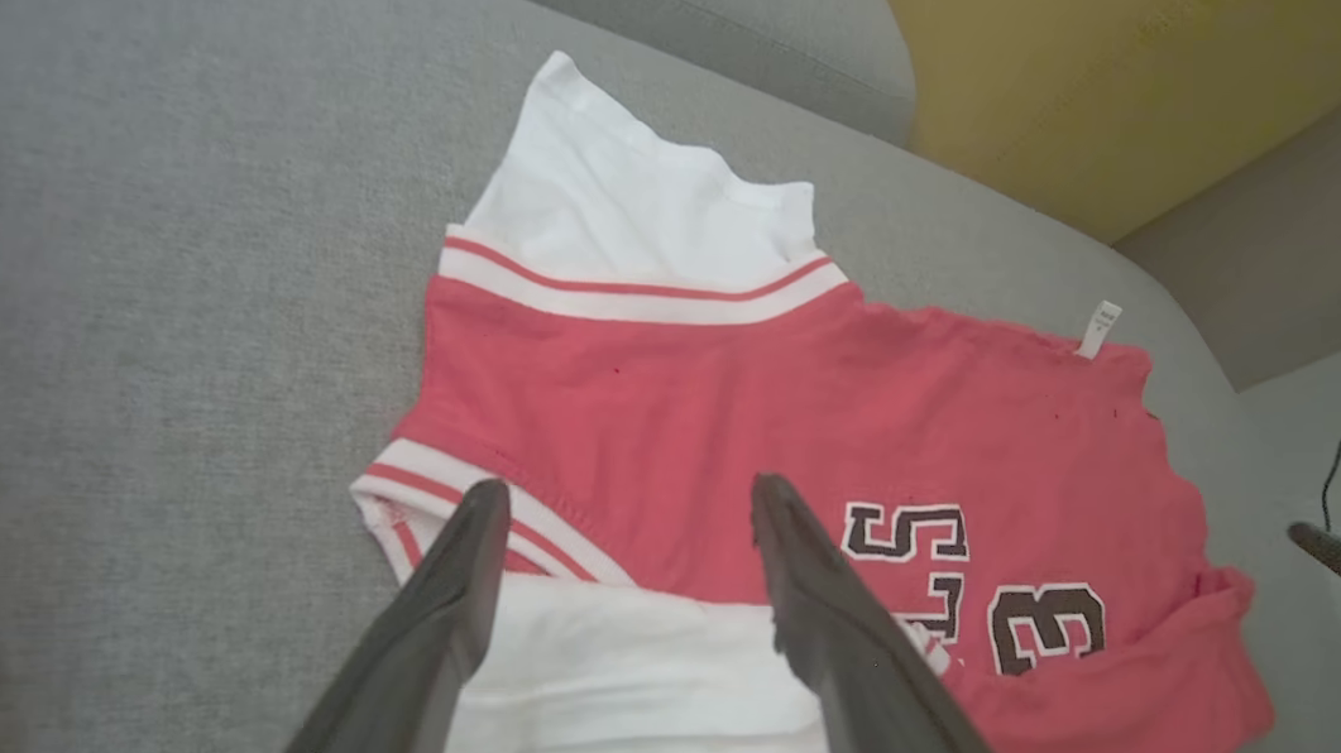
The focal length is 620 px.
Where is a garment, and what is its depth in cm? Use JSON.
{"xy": [662, 355], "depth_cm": 21.1}
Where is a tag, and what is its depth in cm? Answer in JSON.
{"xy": [1107, 315], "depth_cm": 34.3}
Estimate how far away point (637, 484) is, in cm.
19.0
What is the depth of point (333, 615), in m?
0.145
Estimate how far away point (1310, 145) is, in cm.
58.1
